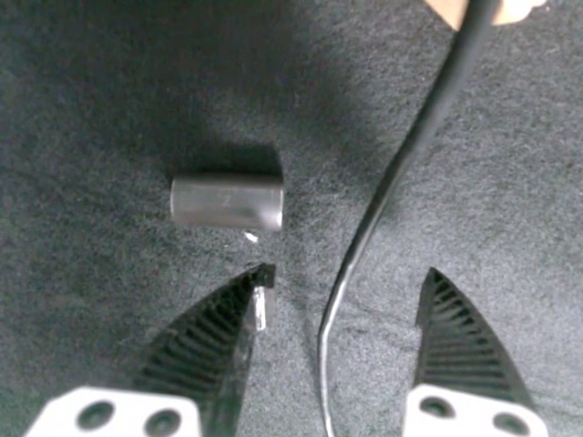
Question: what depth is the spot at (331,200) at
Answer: 16.3 cm.

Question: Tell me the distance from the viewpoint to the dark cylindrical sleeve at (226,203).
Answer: 15.4 cm.

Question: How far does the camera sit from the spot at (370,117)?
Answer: 15.3 cm.

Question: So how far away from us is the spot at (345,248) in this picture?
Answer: 17.0 cm.

